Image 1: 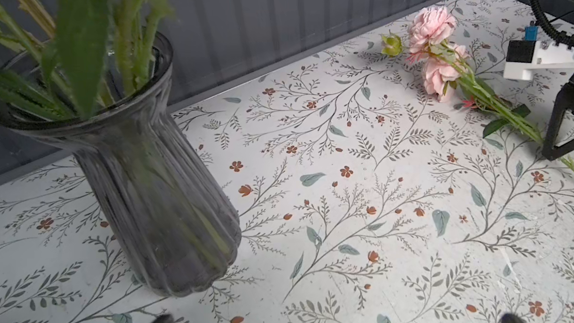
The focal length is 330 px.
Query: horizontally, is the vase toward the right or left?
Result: left
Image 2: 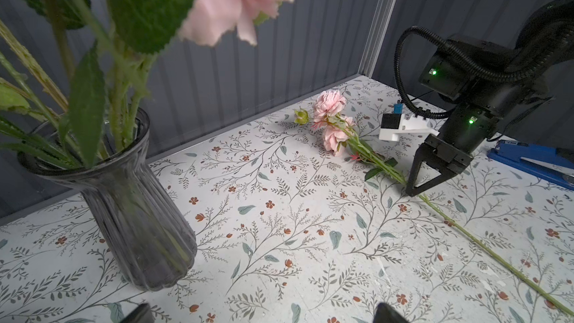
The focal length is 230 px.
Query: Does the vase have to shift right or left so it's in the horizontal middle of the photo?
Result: right
